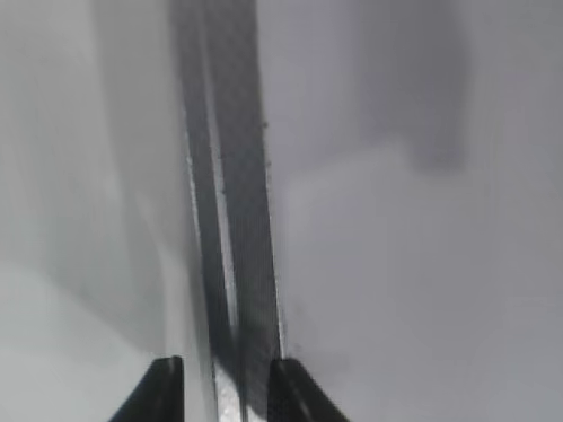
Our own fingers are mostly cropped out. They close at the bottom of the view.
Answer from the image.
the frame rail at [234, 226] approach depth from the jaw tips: 1.9 cm.
